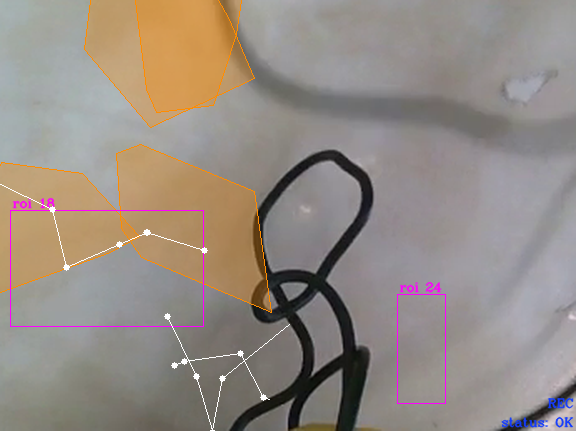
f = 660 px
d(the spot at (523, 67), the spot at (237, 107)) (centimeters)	5.6
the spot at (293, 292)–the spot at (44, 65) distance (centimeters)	6.0
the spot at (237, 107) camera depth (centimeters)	12.1
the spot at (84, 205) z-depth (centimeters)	11.8
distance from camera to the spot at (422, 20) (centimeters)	12.5
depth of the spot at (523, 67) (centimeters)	12.6
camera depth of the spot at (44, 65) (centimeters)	12.0
